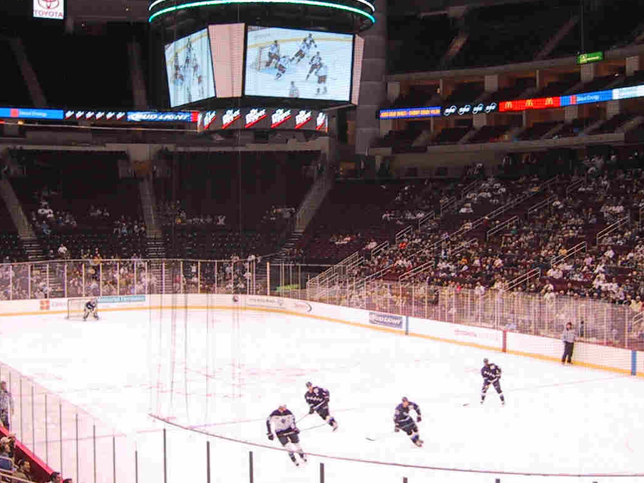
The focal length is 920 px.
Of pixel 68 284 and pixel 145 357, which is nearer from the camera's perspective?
pixel 145 357

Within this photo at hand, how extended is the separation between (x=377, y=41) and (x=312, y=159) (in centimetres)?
690

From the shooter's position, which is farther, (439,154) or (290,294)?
(439,154)

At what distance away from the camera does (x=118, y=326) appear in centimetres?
3253

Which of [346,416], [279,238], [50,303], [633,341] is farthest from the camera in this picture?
[279,238]

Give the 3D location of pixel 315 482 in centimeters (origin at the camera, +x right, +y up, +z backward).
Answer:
(-10, -352, -1361)

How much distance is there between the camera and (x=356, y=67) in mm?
26831

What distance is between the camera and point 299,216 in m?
44.7

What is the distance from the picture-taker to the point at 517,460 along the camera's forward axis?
1531cm

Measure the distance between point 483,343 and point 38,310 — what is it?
677 inches

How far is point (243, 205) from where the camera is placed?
44797 millimetres

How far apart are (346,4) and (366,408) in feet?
38.3

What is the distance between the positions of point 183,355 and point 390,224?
1626cm

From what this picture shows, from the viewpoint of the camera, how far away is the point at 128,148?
159ft

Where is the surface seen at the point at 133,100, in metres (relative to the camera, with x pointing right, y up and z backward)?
(-9.58, 7.16, -46.57)

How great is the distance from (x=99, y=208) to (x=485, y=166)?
61.9 feet

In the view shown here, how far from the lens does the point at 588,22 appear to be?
1685 inches

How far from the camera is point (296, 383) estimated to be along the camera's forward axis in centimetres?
2224

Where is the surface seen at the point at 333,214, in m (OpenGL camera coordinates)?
(0.53, 1.28, -43.49)

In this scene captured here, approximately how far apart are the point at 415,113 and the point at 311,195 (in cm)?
659

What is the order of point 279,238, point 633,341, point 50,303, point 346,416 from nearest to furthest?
point 346,416, point 633,341, point 50,303, point 279,238

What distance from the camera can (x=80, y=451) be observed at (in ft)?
39.6

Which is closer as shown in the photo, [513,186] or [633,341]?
[633,341]
